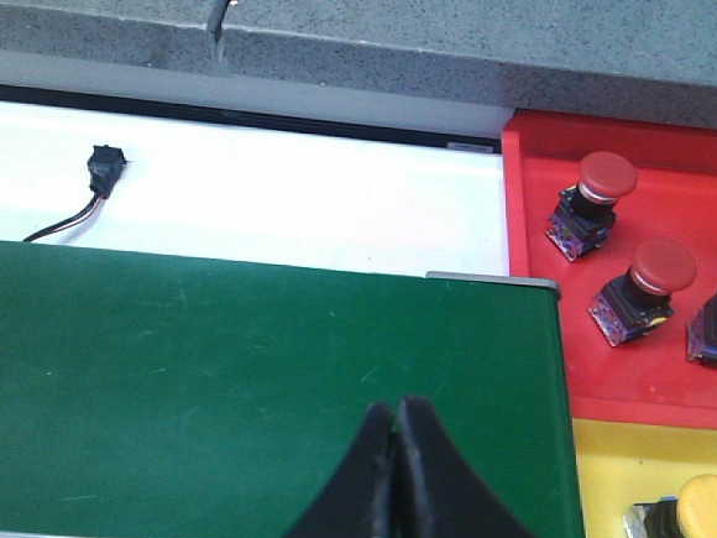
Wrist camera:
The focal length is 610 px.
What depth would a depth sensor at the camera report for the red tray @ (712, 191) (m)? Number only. 0.499
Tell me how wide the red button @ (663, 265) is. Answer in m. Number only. 0.035
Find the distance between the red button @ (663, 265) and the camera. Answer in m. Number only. 0.356
